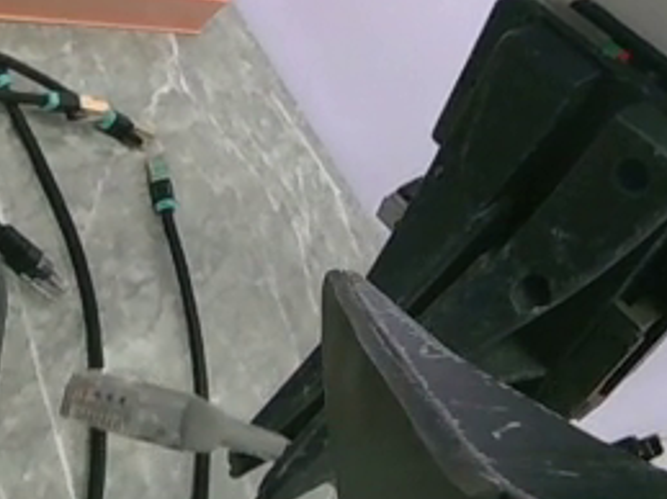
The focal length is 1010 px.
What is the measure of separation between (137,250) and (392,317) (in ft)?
1.44

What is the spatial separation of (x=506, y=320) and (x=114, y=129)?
1.283 feet

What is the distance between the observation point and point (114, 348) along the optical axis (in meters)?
0.49

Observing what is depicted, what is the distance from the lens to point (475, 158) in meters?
0.23

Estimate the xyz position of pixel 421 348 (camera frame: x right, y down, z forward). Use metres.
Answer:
(0.009, 0.010, 0.112)

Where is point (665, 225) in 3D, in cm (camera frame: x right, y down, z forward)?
(6.8, -0.6, 22.0)

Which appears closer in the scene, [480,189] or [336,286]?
[336,286]

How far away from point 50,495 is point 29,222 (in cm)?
13.9

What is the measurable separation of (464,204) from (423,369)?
5.15 inches

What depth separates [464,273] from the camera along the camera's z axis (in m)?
0.23

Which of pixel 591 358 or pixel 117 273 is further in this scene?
pixel 117 273

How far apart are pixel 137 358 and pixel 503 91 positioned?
12.51 inches

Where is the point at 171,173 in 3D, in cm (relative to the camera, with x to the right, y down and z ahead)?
(-10.1, -4.7, 62.2)

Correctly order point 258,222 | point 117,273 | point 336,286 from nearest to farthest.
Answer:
point 336,286 → point 117,273 → point 258,222

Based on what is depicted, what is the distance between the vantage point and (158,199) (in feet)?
1.90

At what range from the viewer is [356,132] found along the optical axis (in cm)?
90.2

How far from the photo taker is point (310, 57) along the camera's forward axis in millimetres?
903

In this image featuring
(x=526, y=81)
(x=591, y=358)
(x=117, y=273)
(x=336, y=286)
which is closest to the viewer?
(x=336, y=286)

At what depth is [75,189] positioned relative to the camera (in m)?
0.53

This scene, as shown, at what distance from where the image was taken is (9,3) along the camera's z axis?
53.8 centimetres

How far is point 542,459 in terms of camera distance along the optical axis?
3.30 inches

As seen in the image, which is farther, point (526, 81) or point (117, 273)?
point (117, 273)

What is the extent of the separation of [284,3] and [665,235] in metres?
0.71
